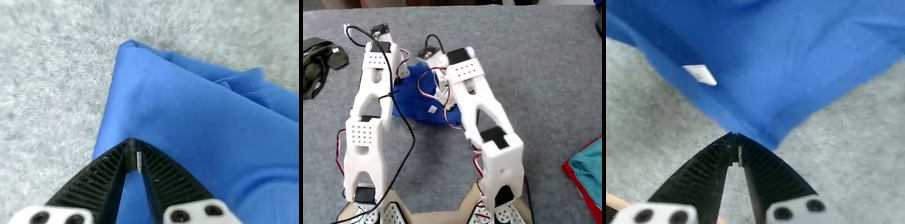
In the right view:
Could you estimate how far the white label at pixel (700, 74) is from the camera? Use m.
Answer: 0.166 m
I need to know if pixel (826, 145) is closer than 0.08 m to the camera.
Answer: No
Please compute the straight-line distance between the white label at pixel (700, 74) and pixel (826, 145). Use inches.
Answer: 5.0 in
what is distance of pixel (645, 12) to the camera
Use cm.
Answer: 14.5 cm
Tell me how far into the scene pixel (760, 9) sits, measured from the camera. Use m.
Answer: 0.141 m
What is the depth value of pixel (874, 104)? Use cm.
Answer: 16.9 cm
